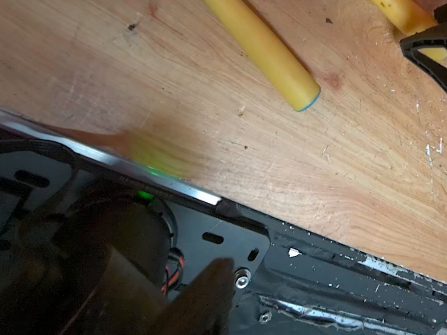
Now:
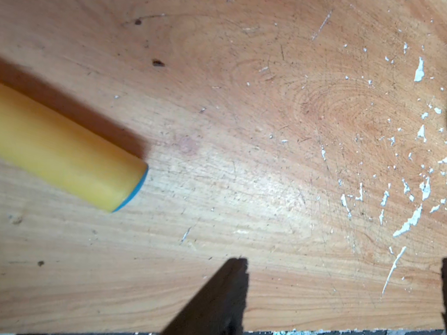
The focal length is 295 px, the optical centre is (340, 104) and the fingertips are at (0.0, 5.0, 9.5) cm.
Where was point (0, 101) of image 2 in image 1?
[261, 27]
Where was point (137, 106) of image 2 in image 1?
[313, 48]
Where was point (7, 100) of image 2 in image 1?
[263, 27]
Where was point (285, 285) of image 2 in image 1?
[381, 214]
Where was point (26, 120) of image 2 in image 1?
[271, 40]
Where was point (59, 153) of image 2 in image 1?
[283, 64]
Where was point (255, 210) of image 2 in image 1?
[369, 142]
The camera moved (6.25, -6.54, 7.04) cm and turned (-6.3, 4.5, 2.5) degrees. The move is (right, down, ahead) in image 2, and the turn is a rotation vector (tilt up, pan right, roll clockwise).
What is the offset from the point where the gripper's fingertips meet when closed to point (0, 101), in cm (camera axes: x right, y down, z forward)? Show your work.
In image 1: (261, 27)
Lens distortion: small
Without the rotation = (261, 27) rotated by (6.3, -4.5, -2.5) degrees = (228, -7)
Parallax in x = 228 − 0 = 228 px
Pixels from centre = 228 − 340 = -112 px
Depth = (focal length × move right − pixels from centre × move ahead) ÷ parallax = (295 × 6.25 − (-112) × 7.04) ÷ 228 = (1843.75 − (-788.48)) ÷ 228 = 2632.23 ÷ 228 = 11.5 cm
Right of the camera = (x − centre x) × depth ÷ focal length = (0 − 340) × 11.5 ÷ 295 = -13.3 cm
Down from the camera = (y − centre y) × depth ÷ focal length = (101 − 104) × 11.5 ÷ 295 = -0.1 cm
Offset = (right, down, depth) − fingertips = (-13.3, -0.1, 11.5) − (0.0, 5.0, 9.5) = (-13.3, -5.1, 2.0) cm
Between the fingers? no
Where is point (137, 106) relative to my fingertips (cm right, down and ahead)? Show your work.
In image 1: (313, 48)
Lens distortion: small
Without the rotation = (313, 48) rotated by (6.3, -4.5, -2.5) degrees = (285, 15)
Parallax in x = 285 − 137 = 148 px
Pixels from centre = 285 − 340 = -55 px
Depth = (focal length × move right − pixels from centre × move ahead) ÷ parallax = (295 × 6.25 − (-55) × 7.04) ÷ 148 = (1843.75 − (-387.2)) ÷ 148 = 2230.95 ÷ 148 = 15.1 cm
Right of the camera = (x − centre x) × depth ÷ focal length = (137 − 340) × 15.1 ÷ 295 = -10.4 cm
Down from the camera = (y − centre y) × depth ÷ focal length = (106 − 104) × 15.1 ÷ 295 = 0.1 cm
Offset = (right, down, depth) − fingertips = (-10.4, 0.1, 15.1) − (0.0, 5.0, 9.5) = (-10.4, -4.9, 5.6) cm
Between the fingers? no
